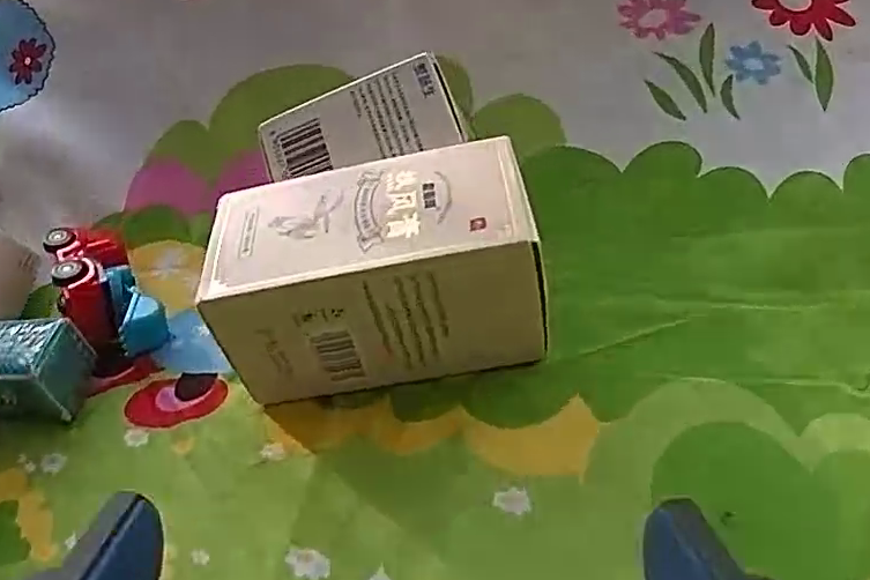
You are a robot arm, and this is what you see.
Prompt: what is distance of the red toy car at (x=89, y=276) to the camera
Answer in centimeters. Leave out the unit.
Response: 25.2

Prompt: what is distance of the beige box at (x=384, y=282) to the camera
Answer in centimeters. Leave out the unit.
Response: 19.3

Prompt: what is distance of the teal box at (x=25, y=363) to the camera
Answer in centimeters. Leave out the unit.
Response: 23.0

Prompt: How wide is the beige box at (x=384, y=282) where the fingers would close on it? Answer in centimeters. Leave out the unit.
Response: 6.7

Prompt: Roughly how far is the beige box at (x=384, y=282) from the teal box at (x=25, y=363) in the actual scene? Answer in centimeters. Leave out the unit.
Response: 13.9

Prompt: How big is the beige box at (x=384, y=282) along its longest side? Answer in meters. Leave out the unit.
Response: 0.096

